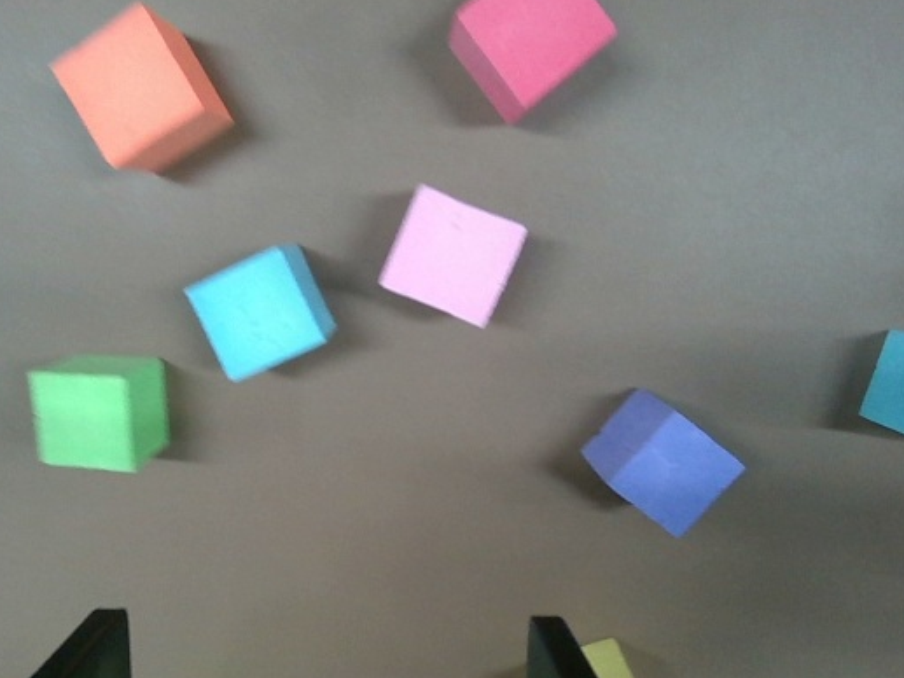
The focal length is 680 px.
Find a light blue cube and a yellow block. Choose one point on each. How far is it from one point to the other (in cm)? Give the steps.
Light blue cube: at (894, 404), depth: about 43.5 cm
Yellow block: at (605, 657), depth: about 48.1 cm
Gap in the image plane: about 25.0 cm
Depth gap = 48.1 - 43.5 = 4.6 cm
Straight-line distance = sqrt(gap in the image plane^2 + depth gap^2) = sqrt(25.0^2 + 4.6^2) = 25.4 cm
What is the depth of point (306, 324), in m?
0.389
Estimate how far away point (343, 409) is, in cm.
46.1
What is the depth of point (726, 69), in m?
0.398
